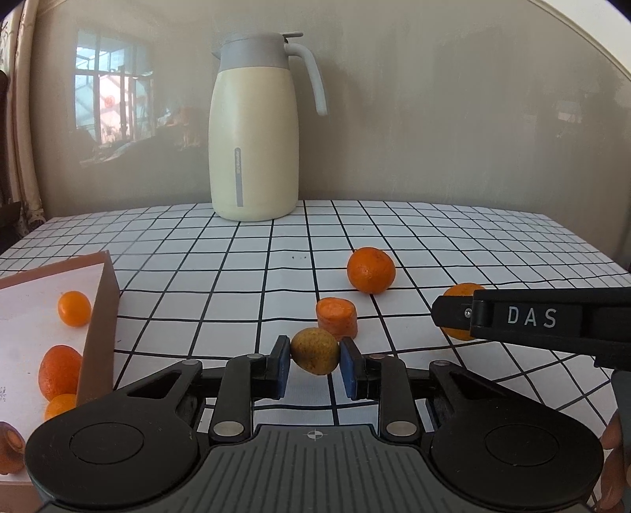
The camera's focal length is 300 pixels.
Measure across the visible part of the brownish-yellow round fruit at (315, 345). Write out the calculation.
Real size ≈ 2.4 cm
Edges: (315, 327), (315, 374)
Apparent size = 374 - 327 = 47 px
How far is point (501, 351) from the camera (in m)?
0.190
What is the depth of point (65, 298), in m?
0.177
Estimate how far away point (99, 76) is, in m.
0.362
